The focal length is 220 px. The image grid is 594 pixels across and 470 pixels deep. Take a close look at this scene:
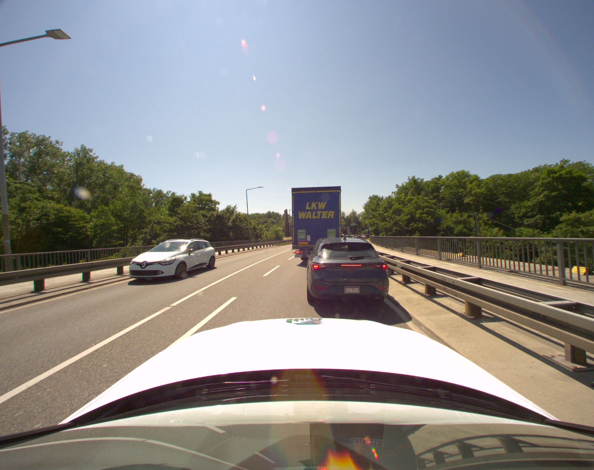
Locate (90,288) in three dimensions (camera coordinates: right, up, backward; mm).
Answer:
(-6490, -1680, -6862)

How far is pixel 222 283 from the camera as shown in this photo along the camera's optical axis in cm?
720

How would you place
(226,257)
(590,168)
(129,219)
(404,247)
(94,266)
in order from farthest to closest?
(590,168) > (129,219) > (226,257) > (404,247) > (94,266)

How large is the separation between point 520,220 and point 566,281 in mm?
64244

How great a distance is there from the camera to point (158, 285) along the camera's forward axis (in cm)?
725

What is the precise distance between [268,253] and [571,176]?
6404 centimetres

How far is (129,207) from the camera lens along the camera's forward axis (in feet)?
120

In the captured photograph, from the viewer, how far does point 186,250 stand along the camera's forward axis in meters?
9.06

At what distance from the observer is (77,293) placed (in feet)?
20.8

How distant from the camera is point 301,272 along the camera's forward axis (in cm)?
938

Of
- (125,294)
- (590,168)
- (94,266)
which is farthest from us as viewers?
(590,168)

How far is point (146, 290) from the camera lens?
6.61 meters

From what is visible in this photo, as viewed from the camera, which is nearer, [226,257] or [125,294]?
[125,294]

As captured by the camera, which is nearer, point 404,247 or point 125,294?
point 125,294

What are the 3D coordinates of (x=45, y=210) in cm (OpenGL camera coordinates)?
(-3455, 314, -3007)

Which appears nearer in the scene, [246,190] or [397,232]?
[246,190]

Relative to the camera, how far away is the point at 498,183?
56.1 metres

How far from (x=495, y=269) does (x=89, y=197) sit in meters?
75.8

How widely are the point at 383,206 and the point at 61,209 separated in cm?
5724

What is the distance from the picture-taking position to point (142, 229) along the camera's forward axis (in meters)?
37.7

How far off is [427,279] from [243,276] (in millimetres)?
6256

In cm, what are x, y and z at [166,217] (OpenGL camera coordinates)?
(-1775, 205, -2925)

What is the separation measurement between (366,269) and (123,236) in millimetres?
45437
